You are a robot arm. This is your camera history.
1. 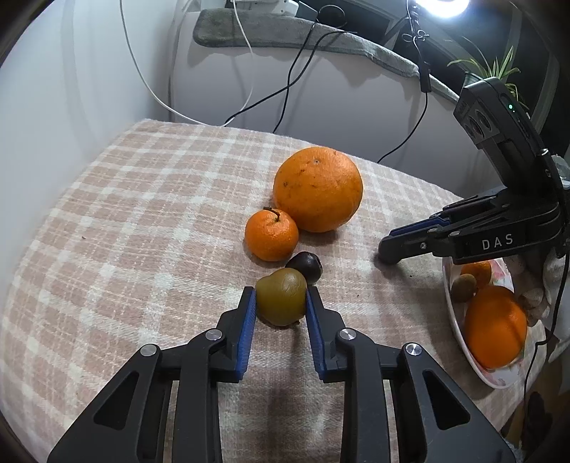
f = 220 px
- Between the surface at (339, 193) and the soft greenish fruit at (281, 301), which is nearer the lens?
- The soft greenish fruit at (281, 301).
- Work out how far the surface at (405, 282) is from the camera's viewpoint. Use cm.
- Approx. 17.0 centimeters.
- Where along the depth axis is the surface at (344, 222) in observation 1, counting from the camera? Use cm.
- Approx. 16.3 centimeters.
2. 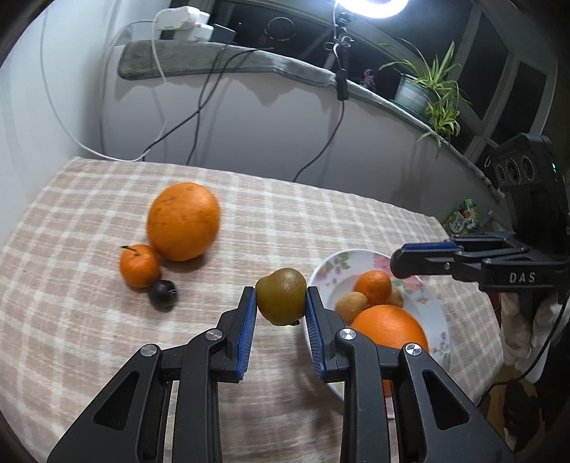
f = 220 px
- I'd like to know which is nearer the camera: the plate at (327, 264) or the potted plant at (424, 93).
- The plate.
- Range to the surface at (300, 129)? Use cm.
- Approx. 43.0 centimeters.
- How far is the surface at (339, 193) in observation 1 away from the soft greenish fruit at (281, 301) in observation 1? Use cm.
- Approx. 8.4 centimeters.
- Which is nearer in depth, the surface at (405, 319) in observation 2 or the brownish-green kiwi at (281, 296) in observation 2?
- The brownish-green kiwi at (281, 296) in observation 2.
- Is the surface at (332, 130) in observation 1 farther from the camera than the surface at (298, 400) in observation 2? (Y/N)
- Y.
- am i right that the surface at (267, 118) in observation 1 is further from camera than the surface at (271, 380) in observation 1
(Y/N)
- Y.
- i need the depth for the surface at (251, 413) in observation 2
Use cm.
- Approx. 11.6 centimeters.
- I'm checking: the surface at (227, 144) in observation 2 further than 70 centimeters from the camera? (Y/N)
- N.
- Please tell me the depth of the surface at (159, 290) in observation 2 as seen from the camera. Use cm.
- Approx. 14.6 centimeters.
